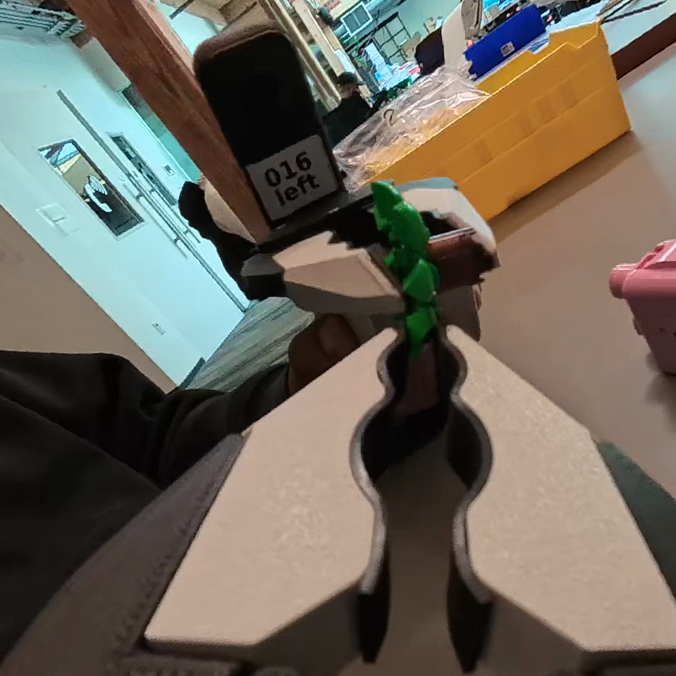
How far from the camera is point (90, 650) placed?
0.215 feet

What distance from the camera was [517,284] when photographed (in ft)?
1.339

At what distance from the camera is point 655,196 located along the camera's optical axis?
15.02 inches

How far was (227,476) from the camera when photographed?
0.089 meters

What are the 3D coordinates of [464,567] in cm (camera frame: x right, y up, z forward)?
(1.6, -3.0, 6.9)

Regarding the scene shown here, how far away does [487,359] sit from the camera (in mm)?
112

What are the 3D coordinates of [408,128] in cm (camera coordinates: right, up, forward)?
(9.2, 25.2, 70.9)

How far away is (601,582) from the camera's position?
64 mm

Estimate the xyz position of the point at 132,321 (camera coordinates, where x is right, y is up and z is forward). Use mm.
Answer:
(-1444, 94, 4443)

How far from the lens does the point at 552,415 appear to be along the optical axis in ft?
0.309

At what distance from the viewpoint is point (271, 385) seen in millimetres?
360

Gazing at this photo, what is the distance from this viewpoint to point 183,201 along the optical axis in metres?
2.420
